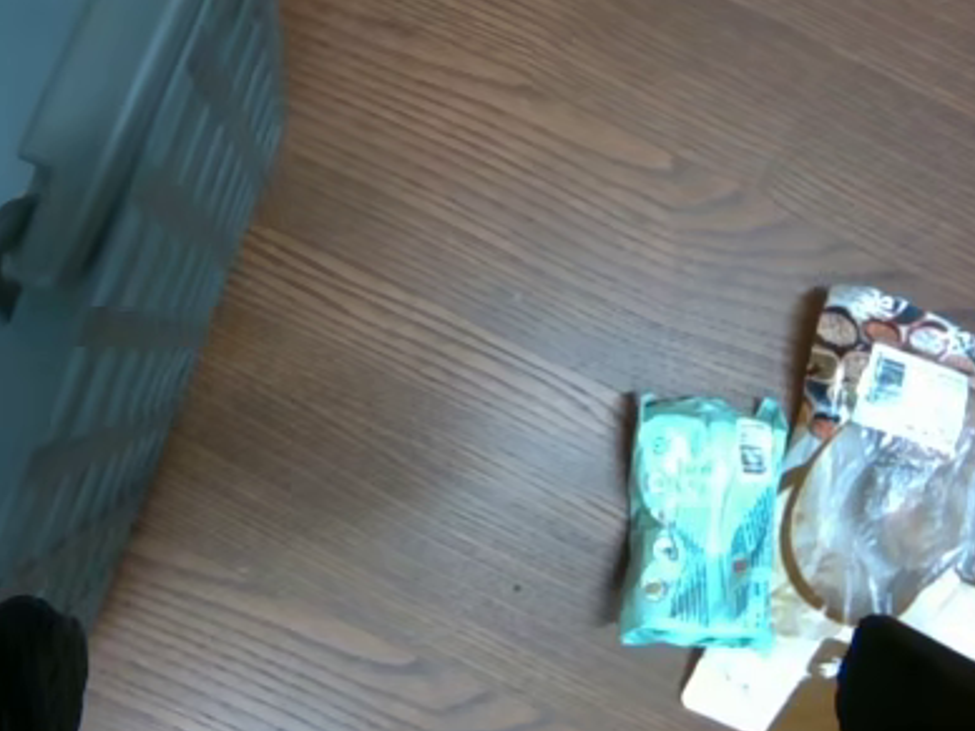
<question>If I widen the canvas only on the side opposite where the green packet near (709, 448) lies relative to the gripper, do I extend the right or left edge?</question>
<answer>Left</answer>
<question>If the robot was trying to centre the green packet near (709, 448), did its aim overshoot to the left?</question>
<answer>Yes</answer>
